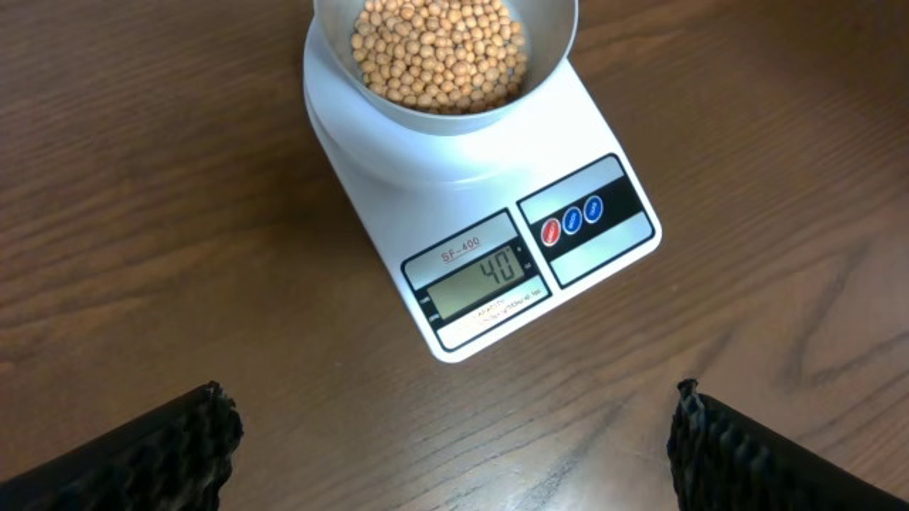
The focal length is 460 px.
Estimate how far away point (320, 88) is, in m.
0.239
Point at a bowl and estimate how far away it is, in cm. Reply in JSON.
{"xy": [557, 23], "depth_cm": 22.3}
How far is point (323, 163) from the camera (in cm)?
27.5
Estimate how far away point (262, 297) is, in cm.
25.8
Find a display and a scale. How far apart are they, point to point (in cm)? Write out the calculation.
Display: at (497, 271), depth ≈ 25.4 cm
Scale: at (506, 213), depth ≈ 25.6 cm
Difference across the image ≈ 3.3 cm
Depth difference = 25.6 - 25.4 = 0.2 cm
Straight-line distance = √(difference across the image² + depth difference²) = √(3.3² + 0.2²) = 3.3 cm
